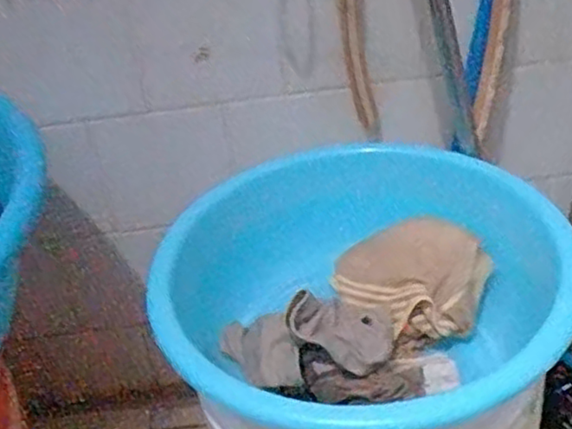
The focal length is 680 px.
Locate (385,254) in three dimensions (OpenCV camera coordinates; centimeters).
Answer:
(9.0, 3.6, 61.7)

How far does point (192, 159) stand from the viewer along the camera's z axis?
848mm

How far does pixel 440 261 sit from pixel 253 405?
229 millimetres

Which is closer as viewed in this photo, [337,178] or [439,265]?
[439,265]

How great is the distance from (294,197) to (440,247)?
15.4 cm

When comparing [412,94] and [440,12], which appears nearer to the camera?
[440,12]

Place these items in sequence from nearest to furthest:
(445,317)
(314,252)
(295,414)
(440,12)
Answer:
(295,414), (445,317), (440,12), (314,252)

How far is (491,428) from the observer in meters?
0.507

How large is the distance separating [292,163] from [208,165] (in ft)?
0.700

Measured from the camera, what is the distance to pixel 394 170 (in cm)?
68.9

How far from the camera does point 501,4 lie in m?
0.678

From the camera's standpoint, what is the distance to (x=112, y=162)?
31.48 inches

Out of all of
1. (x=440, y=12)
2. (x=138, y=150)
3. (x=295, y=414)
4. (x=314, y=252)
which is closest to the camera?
(x=295, y=414)

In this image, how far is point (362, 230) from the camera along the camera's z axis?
0.715 m

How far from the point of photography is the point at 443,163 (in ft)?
2.261

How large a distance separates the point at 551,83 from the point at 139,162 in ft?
1.590

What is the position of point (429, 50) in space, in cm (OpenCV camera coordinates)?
(14.6, -16.7, 69.5)

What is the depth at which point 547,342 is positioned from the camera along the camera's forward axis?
46.9 centimetres

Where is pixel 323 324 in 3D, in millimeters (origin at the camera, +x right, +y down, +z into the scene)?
(30, 90, 557)

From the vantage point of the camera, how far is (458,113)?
0.737 meters

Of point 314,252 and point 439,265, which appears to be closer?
point 439,265

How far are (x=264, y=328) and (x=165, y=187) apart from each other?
14.28 inches

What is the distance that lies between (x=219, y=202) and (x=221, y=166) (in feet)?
0.718
